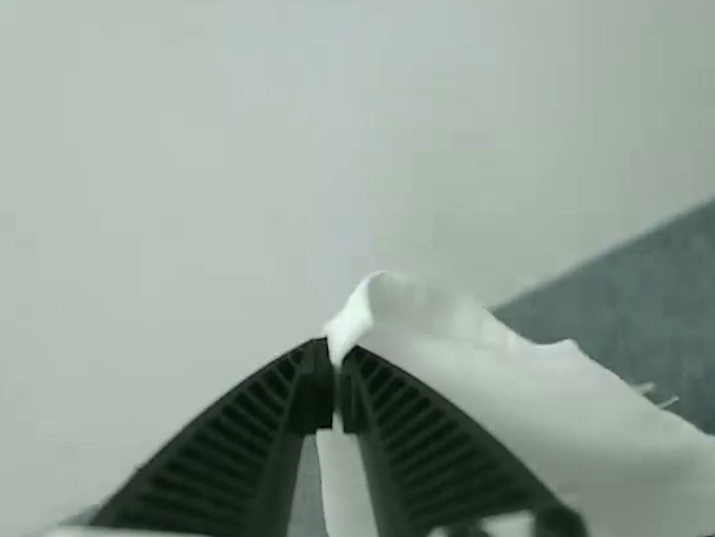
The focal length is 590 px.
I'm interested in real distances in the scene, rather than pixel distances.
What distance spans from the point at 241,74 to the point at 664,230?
1.401 feet

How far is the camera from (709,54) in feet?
1.57

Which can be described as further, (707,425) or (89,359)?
(89,359)

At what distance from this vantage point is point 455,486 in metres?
0.09

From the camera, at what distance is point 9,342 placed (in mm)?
456

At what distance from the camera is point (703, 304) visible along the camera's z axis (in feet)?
1.63

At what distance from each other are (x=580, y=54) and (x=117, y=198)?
0.36 meters

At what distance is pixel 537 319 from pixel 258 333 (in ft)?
0.84

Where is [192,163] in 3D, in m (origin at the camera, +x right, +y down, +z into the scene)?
(-0.117, -0.074, 0.417)

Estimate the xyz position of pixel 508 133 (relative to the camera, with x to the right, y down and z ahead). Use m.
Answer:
(0.122, -0.109, 0.471)

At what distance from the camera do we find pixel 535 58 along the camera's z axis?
1.456 ft

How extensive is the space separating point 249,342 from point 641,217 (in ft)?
1.25

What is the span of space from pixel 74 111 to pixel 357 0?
20.0cm

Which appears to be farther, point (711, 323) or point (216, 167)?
point (711, 323)

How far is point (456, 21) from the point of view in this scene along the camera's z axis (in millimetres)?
415

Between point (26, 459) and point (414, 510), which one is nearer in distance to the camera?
point (414, 510)

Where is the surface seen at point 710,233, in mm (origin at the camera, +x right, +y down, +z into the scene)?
(332, -33, 549)

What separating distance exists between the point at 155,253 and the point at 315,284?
0.13 meters

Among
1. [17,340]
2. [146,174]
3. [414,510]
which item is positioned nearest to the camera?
[414,510]

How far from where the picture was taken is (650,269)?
543 millimetres

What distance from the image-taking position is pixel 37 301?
443 mm

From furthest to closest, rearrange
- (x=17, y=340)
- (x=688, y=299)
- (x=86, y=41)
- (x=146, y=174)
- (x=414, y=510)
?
(x=688, y=299), (x=17, y=340), (x=146, y=174), (x=86, y=41), (x=414, y=510)

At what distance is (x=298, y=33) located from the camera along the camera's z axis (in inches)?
15.52
